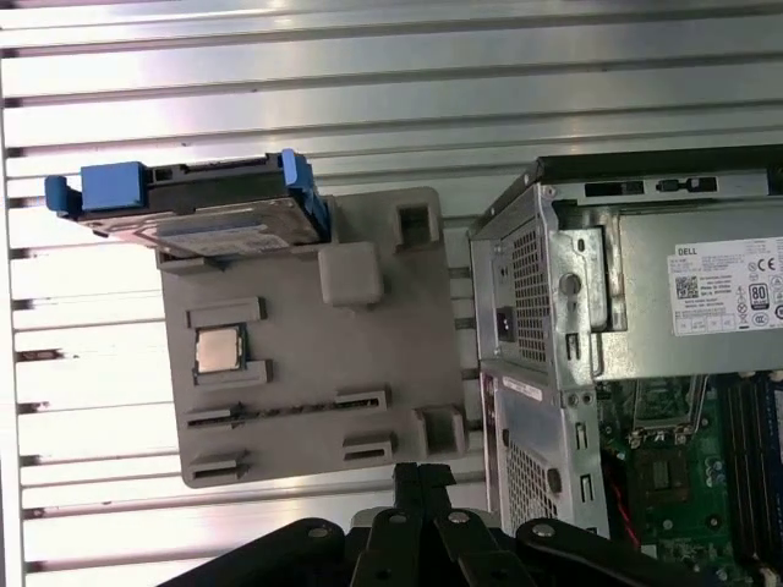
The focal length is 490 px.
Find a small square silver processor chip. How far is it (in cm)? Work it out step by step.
Pixel: (218, 345)
Edge pixels: (195, 352), (242, 347)
Size in pixels = √((242 − 195)² + (352 − 347)²) = 47 px
Actual size ≈ 3.4 cm
Distance = focal length × actual size / size in pixels = 490 × 3.4 / 47 = 35.4 cm
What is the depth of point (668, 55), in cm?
39.0
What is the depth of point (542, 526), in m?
0.109
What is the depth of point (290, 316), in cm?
36.7
